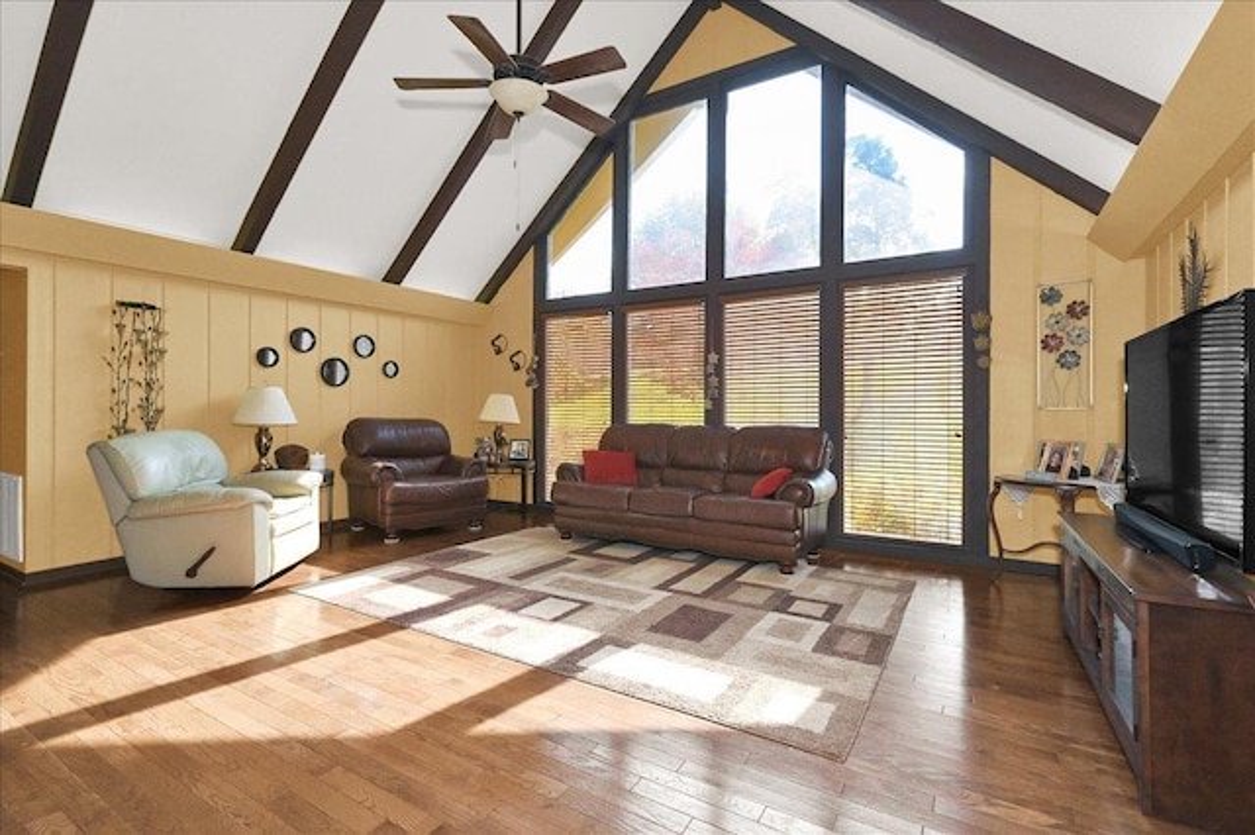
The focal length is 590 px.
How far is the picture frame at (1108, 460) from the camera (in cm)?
381.2
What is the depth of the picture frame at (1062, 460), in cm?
417.2
